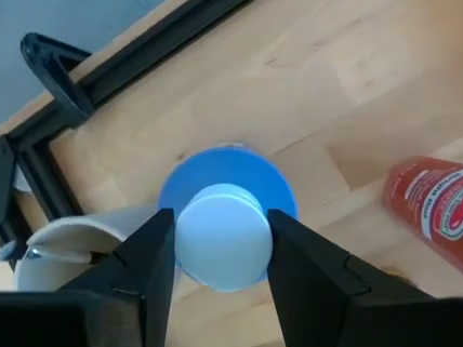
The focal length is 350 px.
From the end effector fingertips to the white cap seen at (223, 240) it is 15mm.
